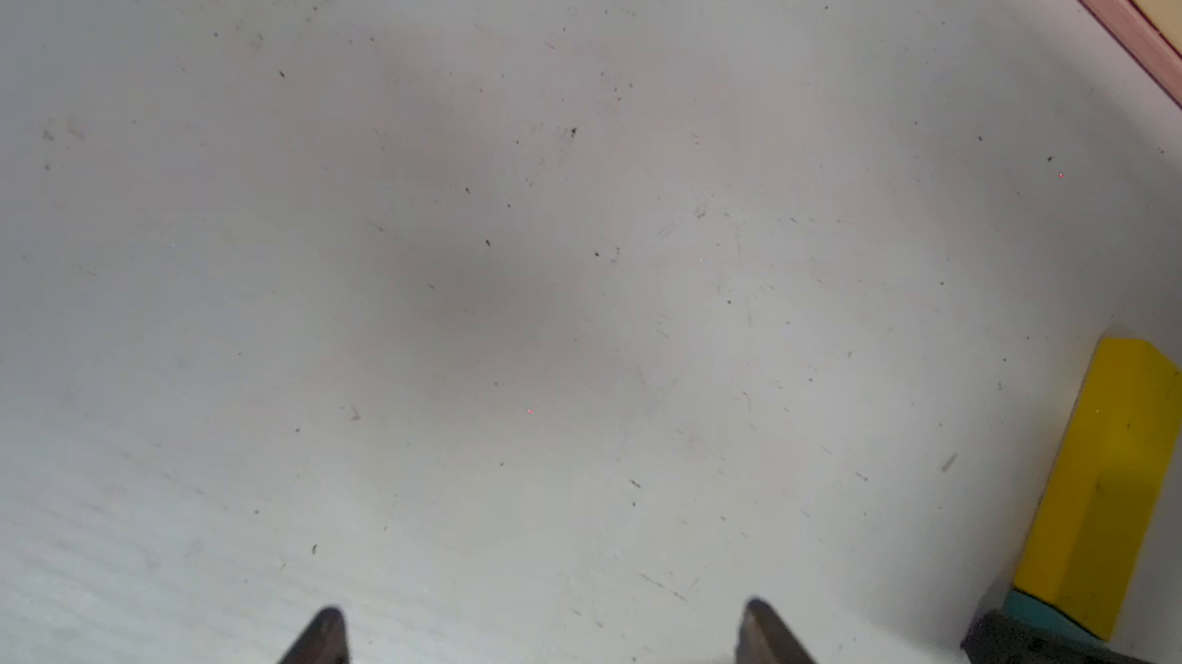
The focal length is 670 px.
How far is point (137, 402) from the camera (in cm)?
14.5
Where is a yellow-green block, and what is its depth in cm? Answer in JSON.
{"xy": [1125, 423], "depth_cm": 22.0}
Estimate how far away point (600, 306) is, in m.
0.179
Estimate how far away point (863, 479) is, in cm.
20.3
